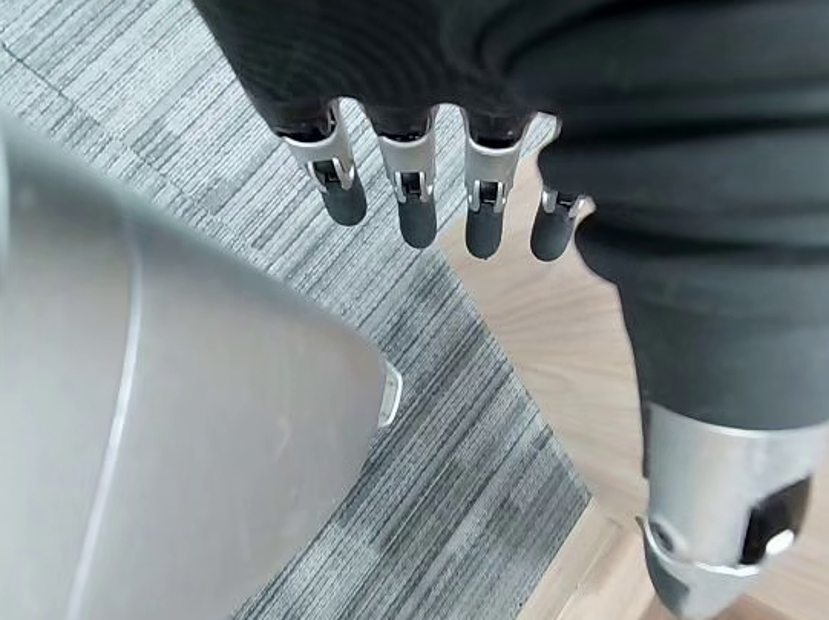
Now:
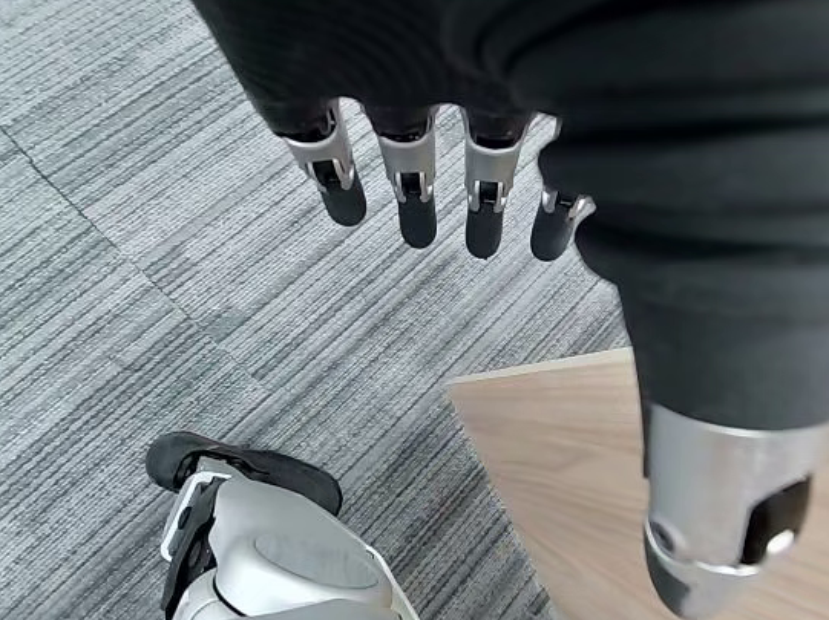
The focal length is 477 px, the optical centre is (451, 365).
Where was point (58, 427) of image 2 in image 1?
hidden
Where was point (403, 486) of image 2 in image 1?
[409, 343]
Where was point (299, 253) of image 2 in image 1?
hidden
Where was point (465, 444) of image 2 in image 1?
[462, 302]
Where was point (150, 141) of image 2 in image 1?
[114, 13]
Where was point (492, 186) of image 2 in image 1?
on the gripper
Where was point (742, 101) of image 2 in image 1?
on the gripper
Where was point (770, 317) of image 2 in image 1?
on the gripper
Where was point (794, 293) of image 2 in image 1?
on the gripper
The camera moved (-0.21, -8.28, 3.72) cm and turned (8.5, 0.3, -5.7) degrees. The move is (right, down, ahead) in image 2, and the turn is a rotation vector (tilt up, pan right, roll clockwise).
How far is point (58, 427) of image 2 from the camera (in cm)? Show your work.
Match in image 1: hidden, so can't triangulate
Estimated depth: about 44.1 cm
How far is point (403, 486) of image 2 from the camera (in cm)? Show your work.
Match in image 1: (409, 343)
Lens distortion: small
Without the rotation = (409, 343) rotated by (-8.5, -0.3, 5.7) degrees = (405, 410)
Shift in y = 410 - 486 = -76 px
Pixels from centre = 410 - 365 = 45 px
Depth = (focal length * move down - pixels from centre * move ahead) / shift = (477 * (-8.28) - 45 * 3.72) / (-76) = (-3949.56 - 167.4) / (-76) = -4116.96 / (-76) = 54.2 cm
